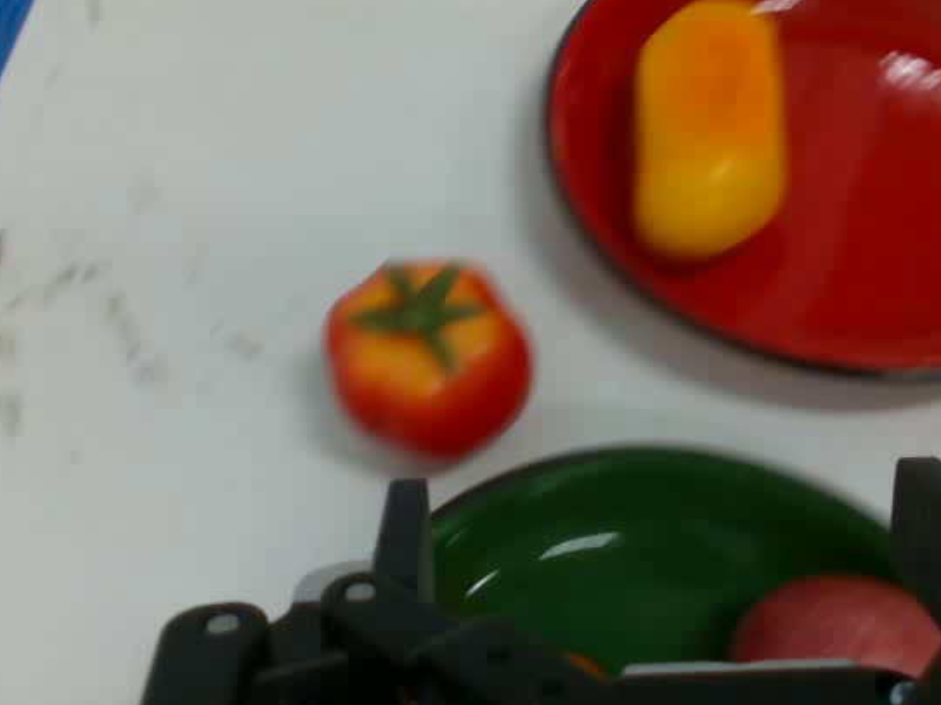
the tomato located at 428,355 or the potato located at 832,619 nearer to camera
Should be the potato.
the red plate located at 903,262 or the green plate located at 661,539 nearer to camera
Should be the green plate.
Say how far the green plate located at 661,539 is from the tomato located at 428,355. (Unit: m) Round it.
0.10 m
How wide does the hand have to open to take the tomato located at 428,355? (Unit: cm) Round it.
6 cm or so.
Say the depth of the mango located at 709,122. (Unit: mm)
That's 399 mm.
